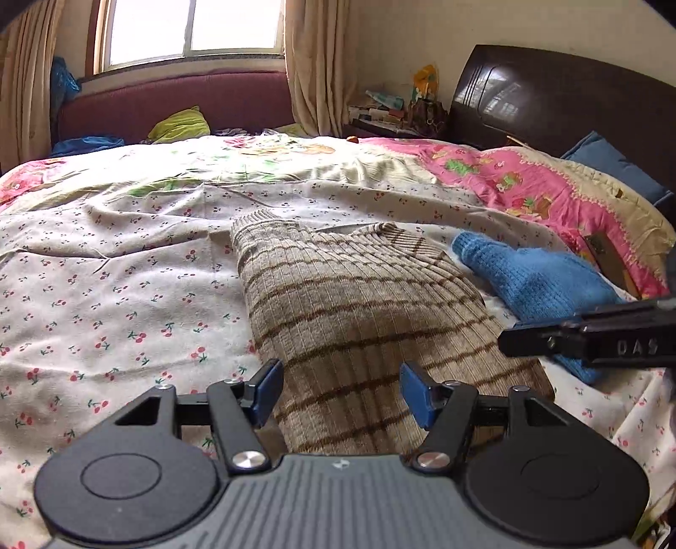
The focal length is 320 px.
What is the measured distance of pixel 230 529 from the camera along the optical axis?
3.9 cm

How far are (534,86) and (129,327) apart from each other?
140.2 centimetres

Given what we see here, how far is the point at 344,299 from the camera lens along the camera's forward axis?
0.215m

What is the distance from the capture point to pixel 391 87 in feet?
6.044

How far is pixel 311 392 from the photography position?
17.8 cm

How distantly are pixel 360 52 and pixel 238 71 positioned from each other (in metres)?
0.824

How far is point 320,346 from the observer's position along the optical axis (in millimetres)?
192

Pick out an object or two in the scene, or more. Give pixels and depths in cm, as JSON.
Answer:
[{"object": "folded blue knit sweater", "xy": [536, 283], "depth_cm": 28.5}, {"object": "pink quilt", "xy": [528, 185], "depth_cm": 64.8}, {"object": "cherry-print bed cover", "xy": [118, 287], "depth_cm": 27.5}]

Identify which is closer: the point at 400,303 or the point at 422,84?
the point at 400,303

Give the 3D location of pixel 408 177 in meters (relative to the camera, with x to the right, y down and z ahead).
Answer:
(0.152, -0.258, 0.659)

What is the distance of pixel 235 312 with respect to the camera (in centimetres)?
26.9

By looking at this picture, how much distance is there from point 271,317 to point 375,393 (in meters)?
0.085

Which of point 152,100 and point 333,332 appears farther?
point 152,100

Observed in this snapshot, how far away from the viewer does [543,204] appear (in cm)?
59.8

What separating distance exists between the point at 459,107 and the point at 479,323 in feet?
4.655

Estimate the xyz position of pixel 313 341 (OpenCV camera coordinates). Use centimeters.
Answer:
(-1.7, 3.0, 19.3)

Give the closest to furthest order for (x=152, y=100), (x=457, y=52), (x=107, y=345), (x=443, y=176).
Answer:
(x=107, y=345) → (x=443, y=176) → (x=457, y=52) → (x=152, y=100)

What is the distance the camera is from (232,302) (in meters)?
0.276
